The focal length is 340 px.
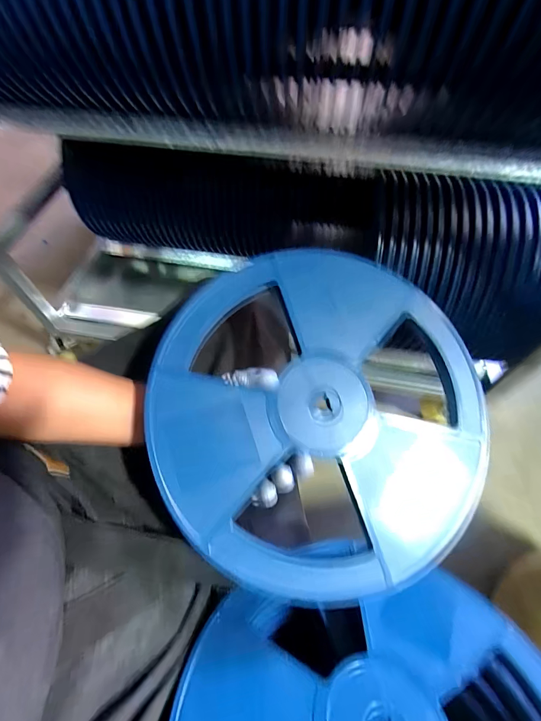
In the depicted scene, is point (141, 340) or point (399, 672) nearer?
point (399, 672)

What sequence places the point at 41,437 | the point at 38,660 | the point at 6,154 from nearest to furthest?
the point at 38,660
the point at 41,437
the point at 6,154

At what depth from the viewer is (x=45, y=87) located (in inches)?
16.45

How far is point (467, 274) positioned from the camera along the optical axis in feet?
1.78

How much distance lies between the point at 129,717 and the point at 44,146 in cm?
155.5

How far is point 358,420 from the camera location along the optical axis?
1.087 feet

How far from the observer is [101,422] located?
1.116 ft

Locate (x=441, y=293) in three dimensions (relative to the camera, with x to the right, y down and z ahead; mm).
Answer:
(281, -109, 563)

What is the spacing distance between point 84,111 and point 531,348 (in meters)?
0.75

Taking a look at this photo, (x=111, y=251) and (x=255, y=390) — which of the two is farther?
(x=111, y=251)

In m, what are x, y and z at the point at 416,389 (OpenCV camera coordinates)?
(0.298, 0.059, 0.703)

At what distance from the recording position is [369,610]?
0.34 m

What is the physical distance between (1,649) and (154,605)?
126mm

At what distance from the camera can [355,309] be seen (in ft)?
1.20

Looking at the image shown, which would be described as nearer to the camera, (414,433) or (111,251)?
(414,433)

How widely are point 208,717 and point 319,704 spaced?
0.286ft

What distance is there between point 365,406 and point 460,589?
0.719ft

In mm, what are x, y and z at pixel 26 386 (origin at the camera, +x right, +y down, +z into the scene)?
(-221, 24, 311)

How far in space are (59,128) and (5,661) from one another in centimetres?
58.4

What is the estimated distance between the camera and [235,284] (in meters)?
0.35

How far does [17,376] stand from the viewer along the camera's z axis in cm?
30.8

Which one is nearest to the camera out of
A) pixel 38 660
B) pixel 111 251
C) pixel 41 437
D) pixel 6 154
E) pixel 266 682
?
pixel 38 660

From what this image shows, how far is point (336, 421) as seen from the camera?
329mm
